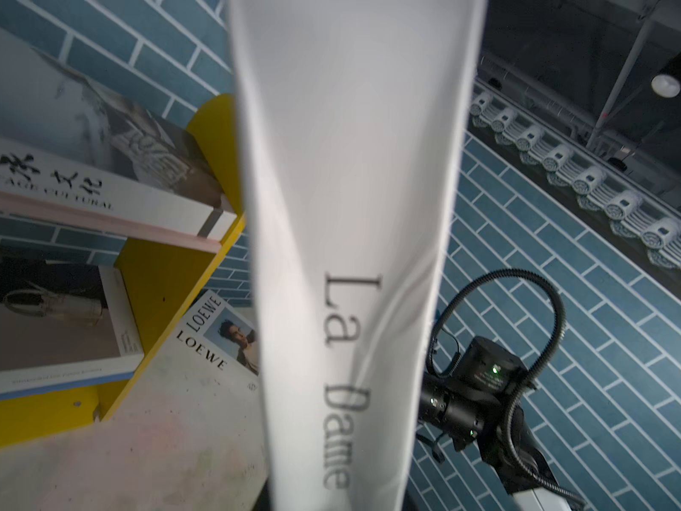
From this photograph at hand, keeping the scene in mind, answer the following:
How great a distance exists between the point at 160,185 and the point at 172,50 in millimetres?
275

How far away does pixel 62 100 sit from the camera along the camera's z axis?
256 millimetres

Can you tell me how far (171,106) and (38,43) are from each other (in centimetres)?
14.9

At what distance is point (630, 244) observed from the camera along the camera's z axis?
0.62m

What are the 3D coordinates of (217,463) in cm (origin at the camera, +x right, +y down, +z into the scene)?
(-25.6, 40.2, 55.5)

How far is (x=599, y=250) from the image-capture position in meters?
0.64

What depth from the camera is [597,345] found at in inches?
24.22

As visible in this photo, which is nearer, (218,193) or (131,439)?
(218,193)

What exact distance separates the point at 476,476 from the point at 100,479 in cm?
60.7

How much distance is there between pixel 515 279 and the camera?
710 mm

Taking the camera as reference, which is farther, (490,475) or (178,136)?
(178,136)

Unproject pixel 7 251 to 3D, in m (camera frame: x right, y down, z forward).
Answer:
(-0.559, -0.008, 0.463)

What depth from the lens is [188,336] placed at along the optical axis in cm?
69.3

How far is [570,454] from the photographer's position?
603 mm

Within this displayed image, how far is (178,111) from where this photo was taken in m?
0.48

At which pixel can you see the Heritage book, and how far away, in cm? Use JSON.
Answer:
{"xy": [66, 177], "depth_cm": 21.9}

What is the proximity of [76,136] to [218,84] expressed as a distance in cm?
30.9

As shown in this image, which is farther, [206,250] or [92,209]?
[206,250]
